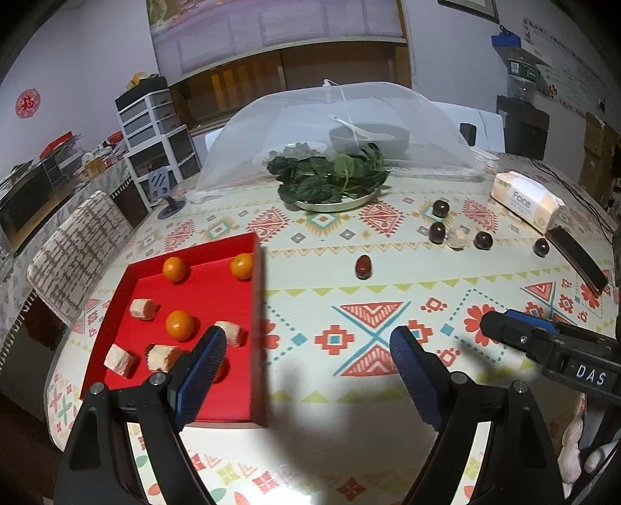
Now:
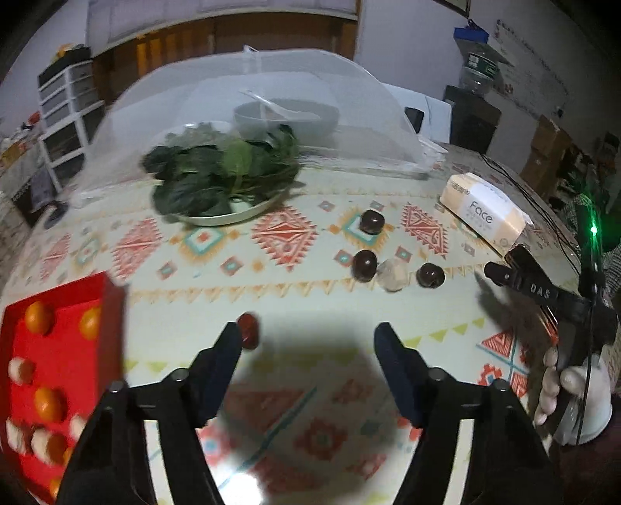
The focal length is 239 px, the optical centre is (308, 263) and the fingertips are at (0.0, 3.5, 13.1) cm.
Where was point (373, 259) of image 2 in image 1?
[442, 227]
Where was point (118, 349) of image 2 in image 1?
[262, 284]
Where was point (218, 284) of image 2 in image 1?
[339, 244]
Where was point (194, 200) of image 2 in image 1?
[317, 192]
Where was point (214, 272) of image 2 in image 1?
[335, 238]
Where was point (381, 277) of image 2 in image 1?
[448, 240]
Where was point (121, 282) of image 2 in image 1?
[260, 245]
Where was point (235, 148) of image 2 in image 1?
[342, 158]
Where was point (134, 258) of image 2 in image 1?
[267, 231]
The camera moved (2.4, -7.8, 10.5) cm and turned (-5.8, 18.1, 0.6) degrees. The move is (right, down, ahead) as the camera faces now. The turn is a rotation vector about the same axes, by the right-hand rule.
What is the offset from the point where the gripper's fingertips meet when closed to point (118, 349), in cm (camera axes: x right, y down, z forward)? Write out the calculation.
Match in image 1: (262, 284)
Lens distortion: too large to triangulate
Depth by eye ≈ 14.9 cm
Right of the camera ≈ -16.6 cm
Down from the camera ≈ 7.5 cm
From the fingertips = (right, down, depth) - fingertips = (-16.6, 7.5, 14.9) - (0.0, 3.5, 13.1) = (-16.6, 4.0, 1.8) cm
Would the fingertips close on that exact spot? no
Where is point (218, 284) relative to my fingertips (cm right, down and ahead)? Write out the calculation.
Match in image 1: (339, 244)
Lens distortion: small
Corrected for the turn = (339, 244) rotated by (5.8, -18.1, -0.6) degrees = (262, 219)
Shift in y = 219 - 284 = -65 px
Pixels from centre = 219 - 263 = -44 px
Depth = (focal length × move down - pixels from centre × move ahead) / shift = (239 × (-7.8) - (-44) × 10.5) / (-65) = (-1864.2 - (-462)) / (-65) = -1402.2 / (-65) = 21.6 cm
Right of the camera ≈ -8.6 cm
Down from the camera ≈ 2.0 cm
From the fingertips = (right, down, depth) - fingertips = (-8.6, 2.0, 21.6) - (0.0, 3.5, 13.1) = (-8.6, -1.5, 8.5) cm
Would the fingertips close on that exact spot? no
